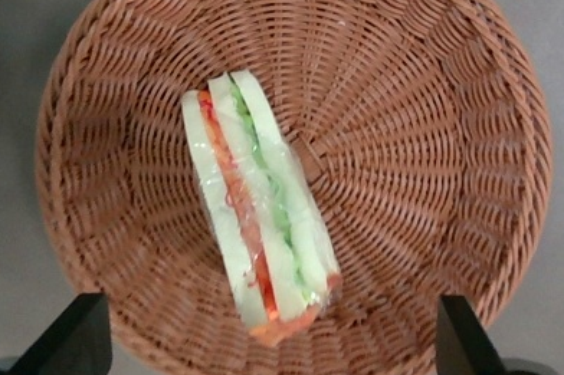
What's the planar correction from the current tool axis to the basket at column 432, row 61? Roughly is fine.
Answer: 0.08 metres right / 0.06 metres up
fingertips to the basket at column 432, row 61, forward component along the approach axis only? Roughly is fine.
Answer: 0.19 metres
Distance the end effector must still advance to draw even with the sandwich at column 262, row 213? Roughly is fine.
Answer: 0.11 metres
